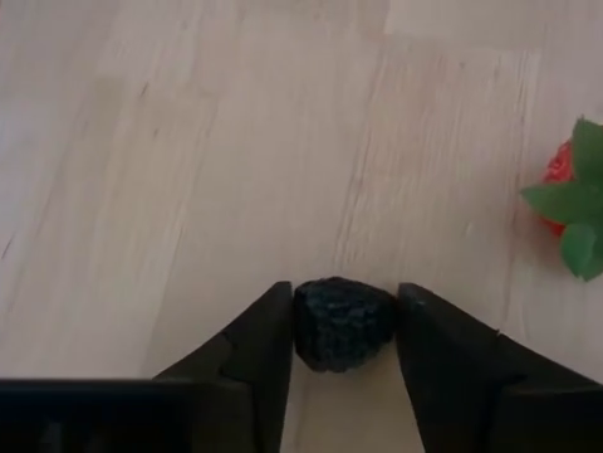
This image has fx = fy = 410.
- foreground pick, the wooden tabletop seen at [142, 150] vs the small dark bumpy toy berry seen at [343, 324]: the small dark bumpy toy berry
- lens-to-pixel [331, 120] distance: 0.111 metres
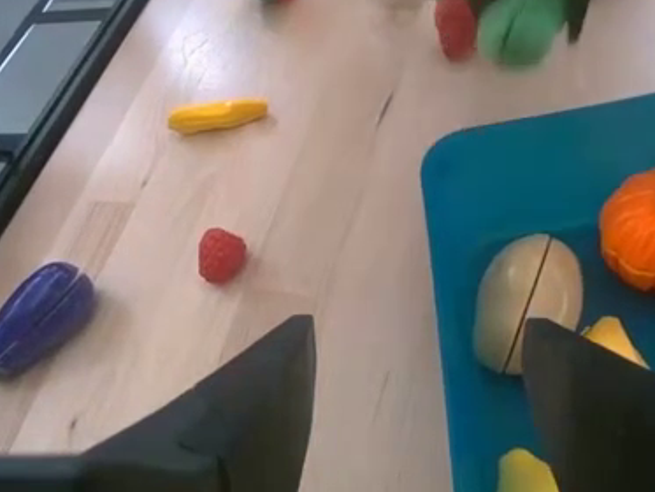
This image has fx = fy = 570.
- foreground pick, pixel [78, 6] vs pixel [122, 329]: pixel [122, 329]
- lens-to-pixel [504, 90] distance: 0.320 metres
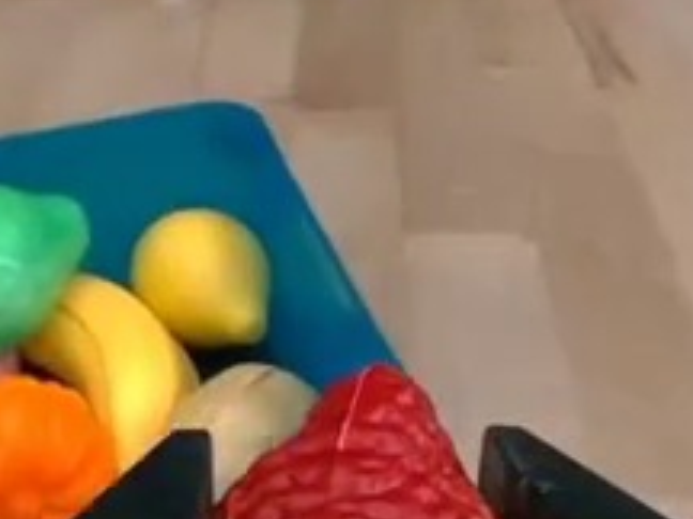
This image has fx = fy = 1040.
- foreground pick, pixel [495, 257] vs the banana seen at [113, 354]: the banana seen at [113, 354]
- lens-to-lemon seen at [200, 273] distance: 0.304 metres
